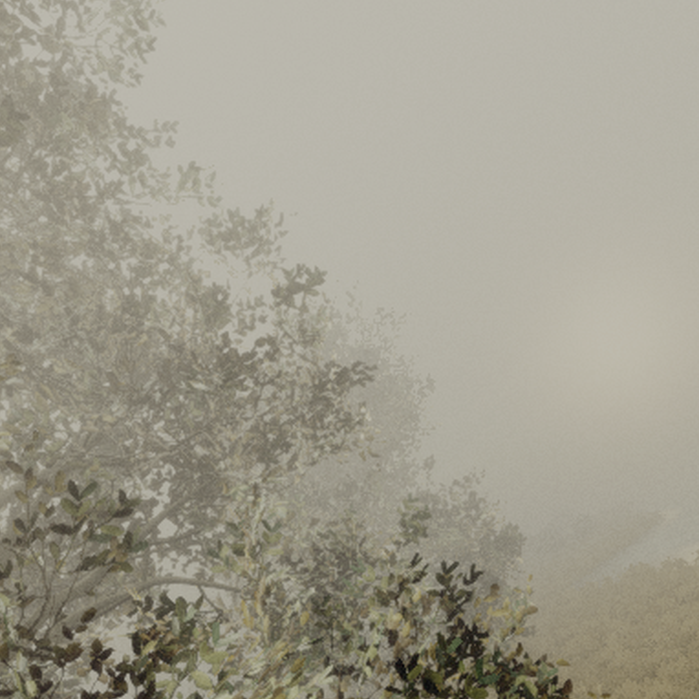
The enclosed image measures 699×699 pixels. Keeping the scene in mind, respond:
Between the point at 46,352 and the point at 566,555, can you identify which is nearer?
the point at 46,352

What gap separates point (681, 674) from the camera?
36.4ft

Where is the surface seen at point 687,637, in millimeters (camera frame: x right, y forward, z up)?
(8289, 13116, -7101)

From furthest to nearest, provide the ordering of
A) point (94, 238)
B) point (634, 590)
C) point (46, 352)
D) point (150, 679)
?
point (634, 590) > point (46, 352) > point (94, 238) > point (150, 679)

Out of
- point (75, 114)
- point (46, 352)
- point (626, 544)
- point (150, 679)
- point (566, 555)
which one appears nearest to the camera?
point (150, 679)

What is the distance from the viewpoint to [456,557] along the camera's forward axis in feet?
63.5

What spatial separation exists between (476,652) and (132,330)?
6.33m

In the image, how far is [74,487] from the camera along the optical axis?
4919 mm

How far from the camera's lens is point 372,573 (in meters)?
6.74

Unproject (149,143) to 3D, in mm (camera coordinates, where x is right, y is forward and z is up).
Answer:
(-3567, 11355, 3556)

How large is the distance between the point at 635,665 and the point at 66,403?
47.9 ft

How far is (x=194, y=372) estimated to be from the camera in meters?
6.91

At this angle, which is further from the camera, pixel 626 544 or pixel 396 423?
pixel 626 544

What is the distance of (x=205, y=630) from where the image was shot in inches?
227

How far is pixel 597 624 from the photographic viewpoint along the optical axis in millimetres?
17808

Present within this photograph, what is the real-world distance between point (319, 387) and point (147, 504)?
4066 mm

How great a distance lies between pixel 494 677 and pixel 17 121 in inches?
273

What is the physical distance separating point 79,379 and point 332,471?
679 inches

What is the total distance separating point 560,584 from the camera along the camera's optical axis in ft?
99.4

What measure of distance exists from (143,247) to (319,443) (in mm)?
4203

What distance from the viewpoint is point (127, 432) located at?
27.7 ft
